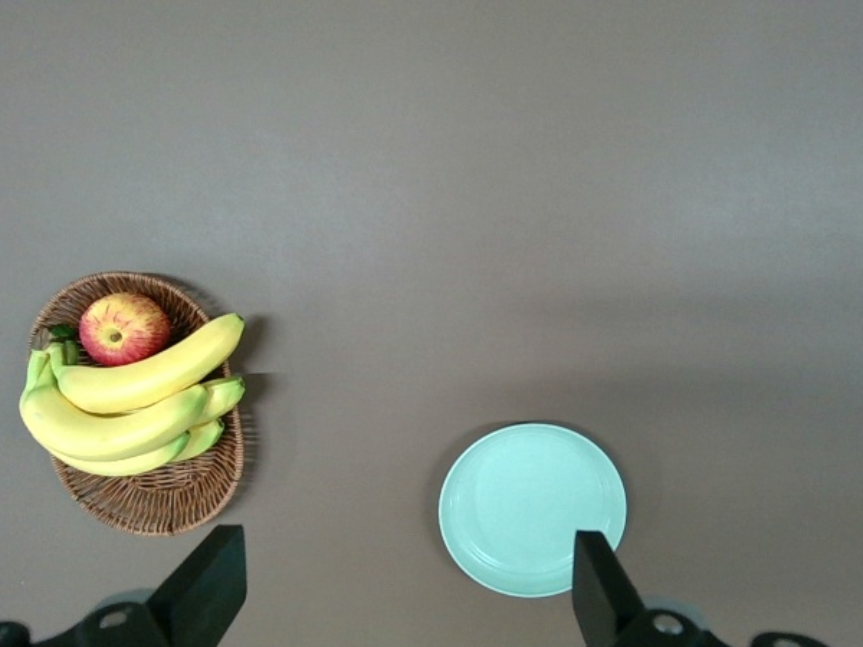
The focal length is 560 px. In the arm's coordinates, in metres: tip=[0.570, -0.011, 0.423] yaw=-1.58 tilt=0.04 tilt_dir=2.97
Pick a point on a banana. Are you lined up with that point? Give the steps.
Banana: pixel (140, 384)
Where the gripper would land: (439, 359)
Gap right in the image ≈ -0.272 m
Gap up in the image ≈ -0.006 m
Image right, in the arm's axes = (cos(yaw), sin(yaw)) = (cos(-1.58), sin(-1.58)) = (-0.009, -1.000)
Image up, in the arm's axes = (-sin(yaw), cos(yaw)) = (1.000, -0.009)
Move = gap right × image right + gap up × image up = -0.272 × (-0.009, -1.000) + (-0.006) × (1.000, -0.009) = (-0.004, 0.272) m
Goal = tip + move = (0.570, -0.011) + (-0.004, 0.272) = (0.566, 0.261) m
Length of the move = √((-0.004)² + 0.272²) = 0.272 m
Lined up (within 0.02 m)? 0.272 ≥ 0.02, so no
